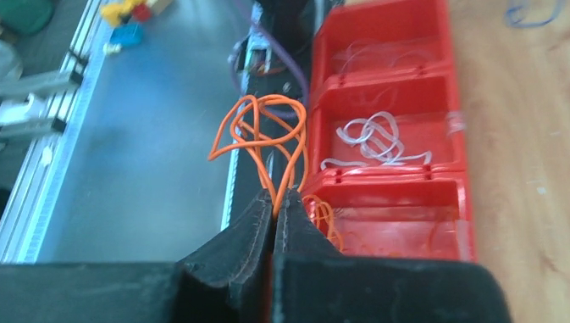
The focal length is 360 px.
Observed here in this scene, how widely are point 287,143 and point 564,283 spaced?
0.34 metres

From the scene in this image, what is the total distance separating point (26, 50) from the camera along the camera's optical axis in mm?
2545

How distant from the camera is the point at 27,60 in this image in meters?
2.47

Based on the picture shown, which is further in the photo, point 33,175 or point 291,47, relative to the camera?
point 33,175

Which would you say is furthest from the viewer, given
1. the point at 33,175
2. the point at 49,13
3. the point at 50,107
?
the point at 49,13

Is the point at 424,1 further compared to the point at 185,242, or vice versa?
the point at 185,242

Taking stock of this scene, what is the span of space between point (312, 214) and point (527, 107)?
0.918 feet

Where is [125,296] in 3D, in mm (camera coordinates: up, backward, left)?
(-12, -33, 14)

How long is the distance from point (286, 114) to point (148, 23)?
1.381 feet

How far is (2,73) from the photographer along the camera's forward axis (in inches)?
83.47

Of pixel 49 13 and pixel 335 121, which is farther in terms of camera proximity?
pixel 49 13

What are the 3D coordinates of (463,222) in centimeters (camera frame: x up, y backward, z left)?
(-5.4, -31.8, -15.8)

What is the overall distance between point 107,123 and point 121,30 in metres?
0.21

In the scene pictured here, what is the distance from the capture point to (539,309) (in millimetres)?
341

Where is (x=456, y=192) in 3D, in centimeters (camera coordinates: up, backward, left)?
(-2.8, -33.9, -16.2)

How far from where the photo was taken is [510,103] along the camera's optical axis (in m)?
0.43

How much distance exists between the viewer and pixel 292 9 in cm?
47.2

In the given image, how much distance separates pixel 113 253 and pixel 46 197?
0.21 m

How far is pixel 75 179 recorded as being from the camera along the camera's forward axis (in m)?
0.63

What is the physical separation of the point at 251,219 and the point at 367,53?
0.45 meters

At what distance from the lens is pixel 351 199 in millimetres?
413

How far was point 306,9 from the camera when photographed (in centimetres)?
58.6

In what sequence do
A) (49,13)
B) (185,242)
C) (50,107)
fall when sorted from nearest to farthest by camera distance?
(185,242)
(50,107)
(49,13)
